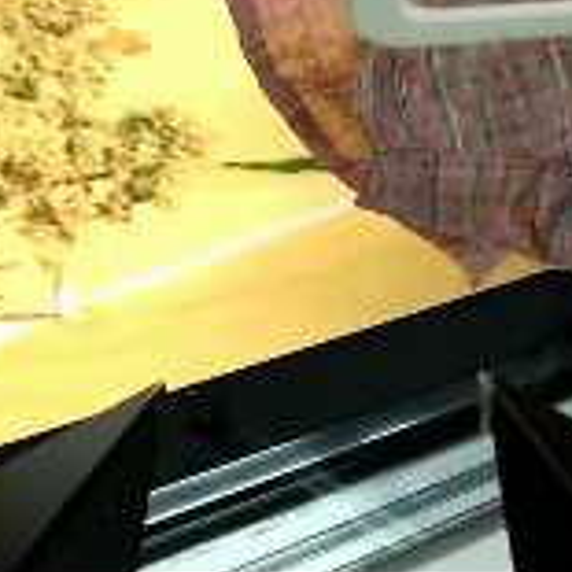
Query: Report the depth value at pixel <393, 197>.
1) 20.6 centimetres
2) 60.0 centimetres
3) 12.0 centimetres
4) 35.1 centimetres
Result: 4
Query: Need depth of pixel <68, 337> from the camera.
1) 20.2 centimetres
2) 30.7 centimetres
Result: 2
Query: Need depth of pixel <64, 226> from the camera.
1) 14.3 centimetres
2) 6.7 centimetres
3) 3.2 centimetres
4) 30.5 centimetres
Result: 4
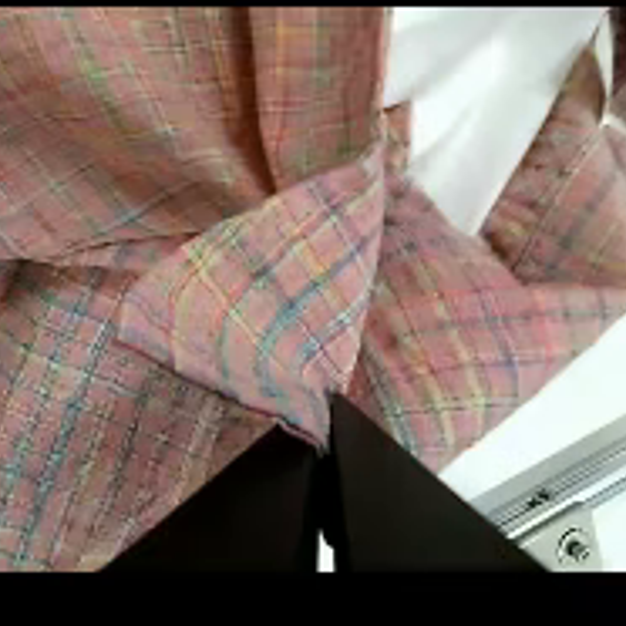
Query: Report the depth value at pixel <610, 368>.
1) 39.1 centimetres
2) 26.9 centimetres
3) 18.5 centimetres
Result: 1
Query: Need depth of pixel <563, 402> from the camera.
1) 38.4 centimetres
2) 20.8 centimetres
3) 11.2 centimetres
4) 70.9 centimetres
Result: 1
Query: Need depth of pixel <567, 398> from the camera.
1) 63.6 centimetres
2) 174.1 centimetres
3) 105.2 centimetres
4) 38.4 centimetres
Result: 4
